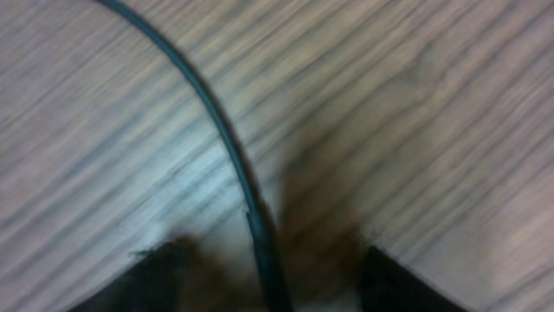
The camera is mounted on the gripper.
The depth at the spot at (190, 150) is 10.1 cm.
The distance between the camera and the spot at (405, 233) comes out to 10.0 cm.
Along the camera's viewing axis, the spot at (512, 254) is 10.0 cm out.
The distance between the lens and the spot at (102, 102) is 10.1 cm.
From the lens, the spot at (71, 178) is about 10.0 cm away.
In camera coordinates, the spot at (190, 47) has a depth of 10.2 cm.
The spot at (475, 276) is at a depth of 9.9 cm.
